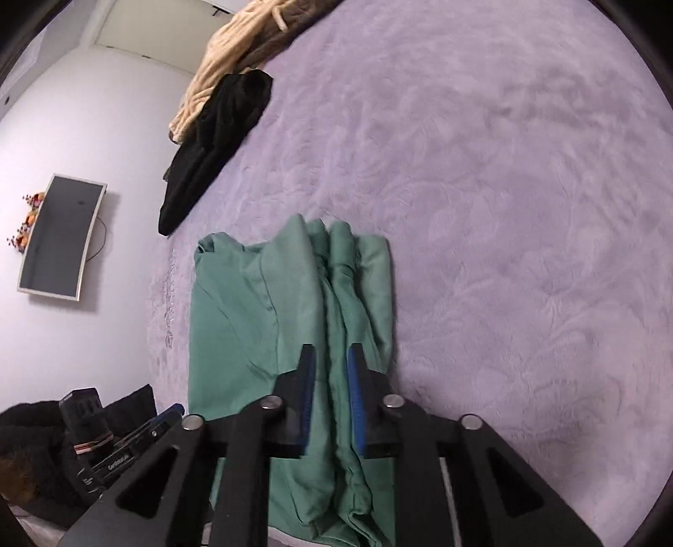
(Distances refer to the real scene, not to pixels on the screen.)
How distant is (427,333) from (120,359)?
1.511 m

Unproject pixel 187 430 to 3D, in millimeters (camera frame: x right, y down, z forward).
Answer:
(-45, 45, 62)

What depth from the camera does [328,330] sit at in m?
0.164

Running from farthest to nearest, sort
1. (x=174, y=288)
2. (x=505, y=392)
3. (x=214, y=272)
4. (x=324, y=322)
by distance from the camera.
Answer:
(x=174, y=288) > (x=214, y=272) > (x=324, y=322) > (x=505, y=392)

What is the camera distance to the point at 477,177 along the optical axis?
14.6 centimetres

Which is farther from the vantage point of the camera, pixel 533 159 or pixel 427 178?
pixel 427 178

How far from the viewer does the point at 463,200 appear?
0.153 meters

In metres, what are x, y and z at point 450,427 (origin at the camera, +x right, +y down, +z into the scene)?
(0.040, 0.047, 0.070)

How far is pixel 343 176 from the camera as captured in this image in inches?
9.07

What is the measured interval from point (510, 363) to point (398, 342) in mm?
79

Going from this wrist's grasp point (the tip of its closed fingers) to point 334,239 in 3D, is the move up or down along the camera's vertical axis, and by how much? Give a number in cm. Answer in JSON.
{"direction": "up", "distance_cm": 7.0}

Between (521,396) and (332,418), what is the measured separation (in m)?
0.115

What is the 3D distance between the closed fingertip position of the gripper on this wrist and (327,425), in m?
0.050

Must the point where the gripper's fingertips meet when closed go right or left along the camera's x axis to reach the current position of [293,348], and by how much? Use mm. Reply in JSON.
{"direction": "left", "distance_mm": 27}

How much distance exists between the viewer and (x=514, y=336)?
0.118 metres

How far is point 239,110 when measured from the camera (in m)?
0.390

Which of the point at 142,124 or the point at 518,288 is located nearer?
the point at 518,288

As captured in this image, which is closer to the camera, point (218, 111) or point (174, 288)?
point (218, 111)

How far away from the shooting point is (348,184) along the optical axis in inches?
8.84

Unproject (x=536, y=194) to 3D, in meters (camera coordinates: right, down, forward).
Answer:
(0.129, -0.057, 0.116)

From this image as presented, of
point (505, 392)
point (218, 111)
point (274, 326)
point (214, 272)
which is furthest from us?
point (218, 111)

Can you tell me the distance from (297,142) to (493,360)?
0.305 metres

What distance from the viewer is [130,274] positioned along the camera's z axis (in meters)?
1.155

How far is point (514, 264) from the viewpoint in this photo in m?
0.125

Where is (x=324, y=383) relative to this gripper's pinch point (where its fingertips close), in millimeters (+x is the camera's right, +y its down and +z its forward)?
(-5, 23, 22)

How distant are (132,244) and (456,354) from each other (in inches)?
65.56

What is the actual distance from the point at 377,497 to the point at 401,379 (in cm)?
8.3
